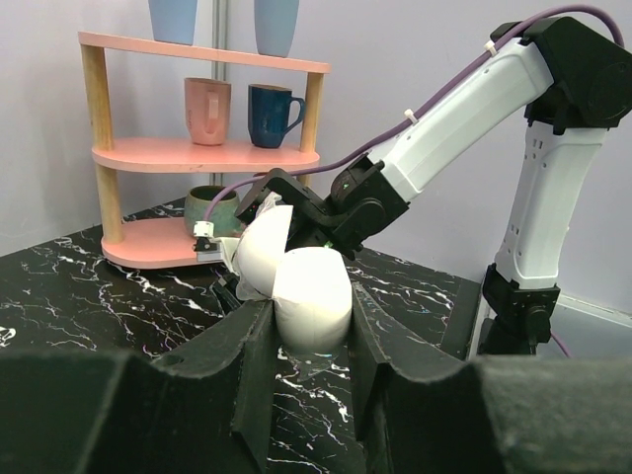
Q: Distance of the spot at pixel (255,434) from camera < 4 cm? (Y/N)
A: N
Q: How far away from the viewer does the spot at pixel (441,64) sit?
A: Roughly 73.7 cm from the viewpoint.
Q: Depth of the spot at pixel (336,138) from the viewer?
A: Roughly 87.6 cm.
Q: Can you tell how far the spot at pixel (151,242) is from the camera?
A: About 69.5 cm.
